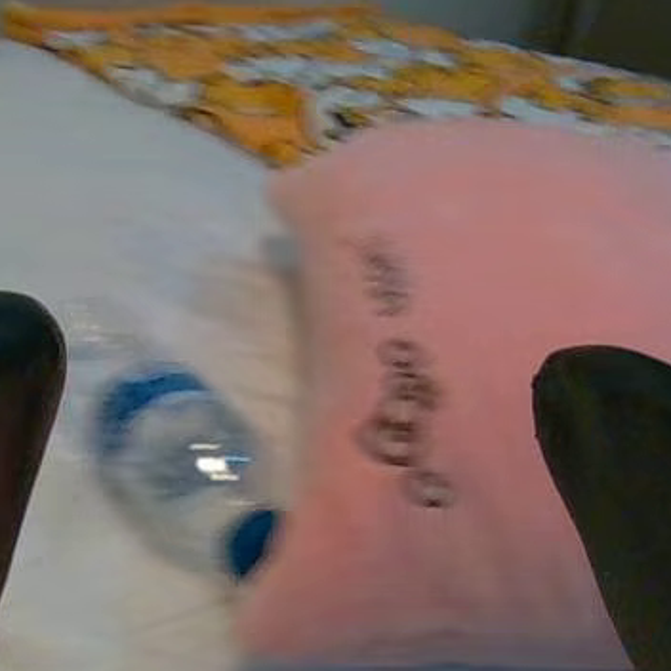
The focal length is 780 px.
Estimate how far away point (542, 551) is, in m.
0.241
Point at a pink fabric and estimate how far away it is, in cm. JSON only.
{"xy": [494, 244], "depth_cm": 31.8}
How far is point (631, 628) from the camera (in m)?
0.083
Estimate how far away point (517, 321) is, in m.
0.281
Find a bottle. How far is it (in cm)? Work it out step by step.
Pixel: (172, 448)
Edges: (136, 519), (238, 416)
Span in pixels = √((238 − 136)² + (519 − 416)²) = 145 px
Real span ≈ 6.3 cm
Distance = focal length × real span / span in pixels = 780 × 6.3 / 145 = 33.9 cm
